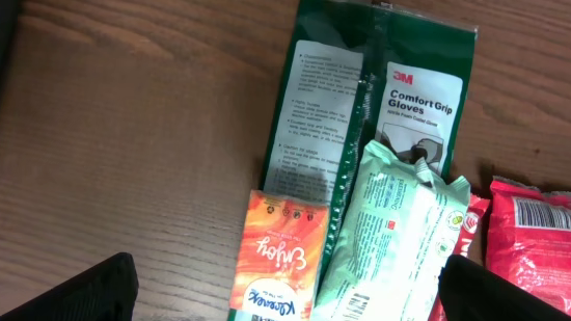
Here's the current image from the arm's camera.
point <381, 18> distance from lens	253 millimeters.
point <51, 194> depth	243 millimeters.
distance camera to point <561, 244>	217 millimeters.
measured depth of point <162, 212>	246 millimeters.
